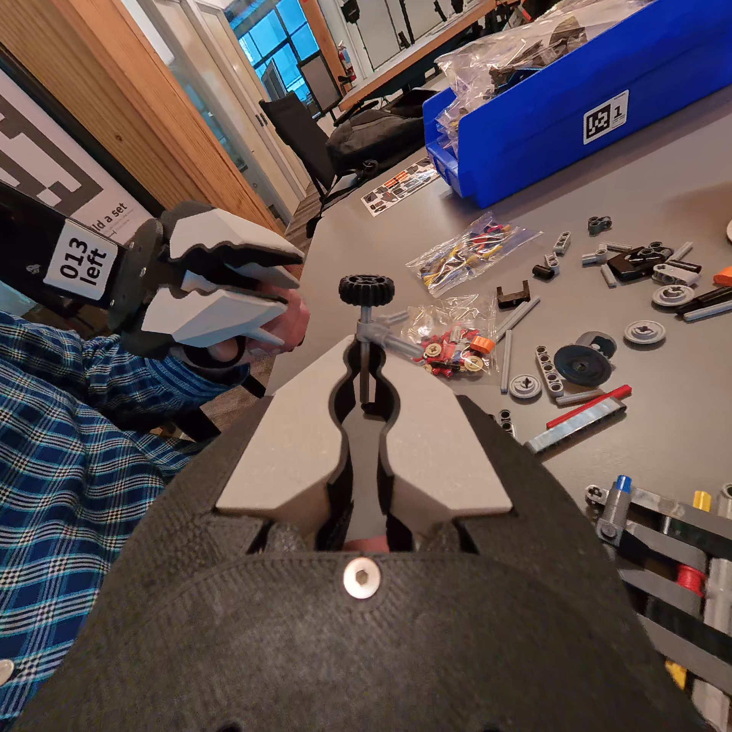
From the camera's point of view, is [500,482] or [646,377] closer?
[500,482]

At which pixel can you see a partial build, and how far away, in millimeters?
(673, 562), 118 millimeters

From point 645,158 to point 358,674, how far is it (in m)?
0.444

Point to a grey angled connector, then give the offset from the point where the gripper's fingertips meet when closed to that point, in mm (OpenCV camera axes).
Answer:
(382, 336), offset (6, 3, -32)

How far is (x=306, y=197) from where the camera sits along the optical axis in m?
4.971

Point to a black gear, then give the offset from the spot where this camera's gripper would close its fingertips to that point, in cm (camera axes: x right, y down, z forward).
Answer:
[366,291], offset (0.0, -1.3, -4.0)

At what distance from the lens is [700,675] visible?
3.79 inches

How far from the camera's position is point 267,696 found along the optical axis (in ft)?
0.126

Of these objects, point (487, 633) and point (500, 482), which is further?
point (500, 482)

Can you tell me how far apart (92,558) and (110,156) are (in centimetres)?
59.7

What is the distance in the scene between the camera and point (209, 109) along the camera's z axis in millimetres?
3718

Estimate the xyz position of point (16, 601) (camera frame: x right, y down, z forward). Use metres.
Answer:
(-0.173, 0.117, 0.152)

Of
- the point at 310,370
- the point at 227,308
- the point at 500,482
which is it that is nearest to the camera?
the point at 500,482

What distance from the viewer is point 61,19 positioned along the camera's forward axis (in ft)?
1.447

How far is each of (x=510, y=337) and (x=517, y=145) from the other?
24.4 centimetres

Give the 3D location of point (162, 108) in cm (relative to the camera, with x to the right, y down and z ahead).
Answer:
(-35.9, -45.3, 54.1)

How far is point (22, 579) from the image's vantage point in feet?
0.519

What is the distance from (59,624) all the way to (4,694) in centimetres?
2.5

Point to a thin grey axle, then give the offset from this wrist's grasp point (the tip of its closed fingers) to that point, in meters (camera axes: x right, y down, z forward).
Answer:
(365, 373), offset (-0.001, 0.018, -0.022)

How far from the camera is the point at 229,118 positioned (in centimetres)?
372.9

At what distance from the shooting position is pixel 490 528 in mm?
60
